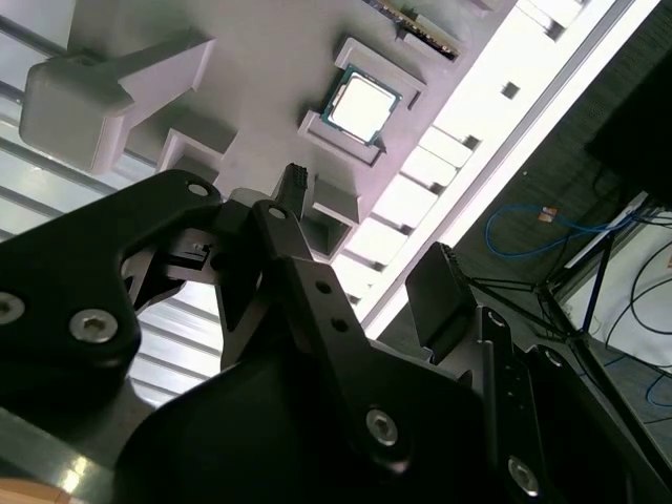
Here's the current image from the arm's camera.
[request] Seen from the camera, which is farther off, the spot at <553, 23> or the spot at <601, 96>?
[reply] the spot at <601, 96>
[request] Where along the depth axis is the spot at <90, 351>, counting from the camera?
[reply] approximately 2.3 in
[request] What's the distance between the spot at <545, 87> and the spot at <553, 23>?
[reply] approximately 1.5 in
[request] Say which is more distant from the camera: the spot at <589, 411> or the spot at <109, 305>.
[reply] the spot at <589, 411>
[request] How far from the camera would you say the spot at <404, 300> is?
[reply] approximately 14.2 in
[request] If I drew a straight line from the spot at <601, 96> to the spot at <90, 351>, how long would it be?
[reply] approximately 52.5 in
[request] distance from camera to the spot at <545, 87>?
[reply] approximately 10.5 in
[request] Between the spot at <404, 300> and the spot at <109, 305>, how far is it?
[reply] approximately 12.3 in
